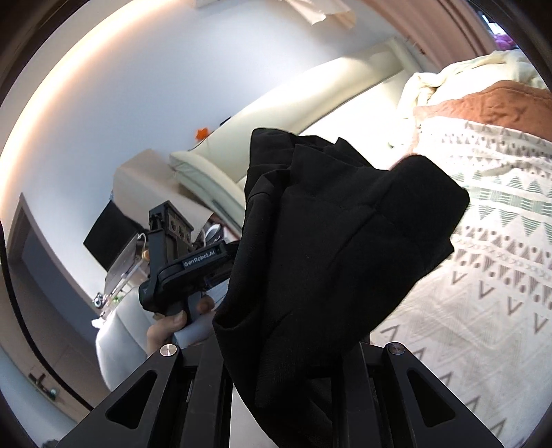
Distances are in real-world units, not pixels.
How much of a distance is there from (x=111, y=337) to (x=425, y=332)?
83.7 centimetres

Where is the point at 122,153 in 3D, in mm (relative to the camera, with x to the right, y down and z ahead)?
(-840, -449, 849)

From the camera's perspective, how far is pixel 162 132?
2.881 feet

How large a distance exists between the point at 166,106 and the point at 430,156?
1.28 metres

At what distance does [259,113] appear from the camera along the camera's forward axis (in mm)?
869

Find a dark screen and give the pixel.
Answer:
(110, 231)

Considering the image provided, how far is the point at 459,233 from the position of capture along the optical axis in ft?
1.36

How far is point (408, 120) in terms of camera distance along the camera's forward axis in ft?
2.90

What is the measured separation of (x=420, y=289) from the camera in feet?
1.28

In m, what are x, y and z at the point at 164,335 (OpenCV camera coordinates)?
(-0.120, 0.103, 0.180)

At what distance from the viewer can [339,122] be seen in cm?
94.9

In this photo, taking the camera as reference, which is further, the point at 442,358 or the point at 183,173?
the point at 183,173

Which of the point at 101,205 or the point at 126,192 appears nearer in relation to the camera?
the point at 126,192

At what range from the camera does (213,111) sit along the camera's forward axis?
916mm

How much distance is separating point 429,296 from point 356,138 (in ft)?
2.88

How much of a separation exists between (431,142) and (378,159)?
0.35 meters

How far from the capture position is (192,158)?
0.77 m

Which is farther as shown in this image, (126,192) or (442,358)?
(126,192)
